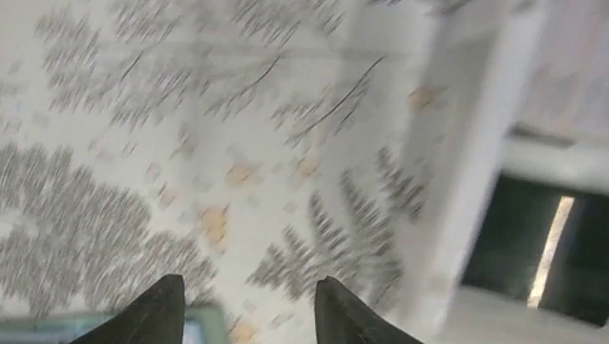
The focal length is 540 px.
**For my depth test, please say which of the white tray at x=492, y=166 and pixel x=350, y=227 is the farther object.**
pixel x=350, y=227

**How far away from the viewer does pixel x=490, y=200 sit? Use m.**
0.249

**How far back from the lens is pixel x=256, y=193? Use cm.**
25.6

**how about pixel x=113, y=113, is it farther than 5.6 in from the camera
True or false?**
True.

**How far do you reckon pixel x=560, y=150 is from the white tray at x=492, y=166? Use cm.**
9.3

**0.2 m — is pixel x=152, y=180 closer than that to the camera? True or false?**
False.

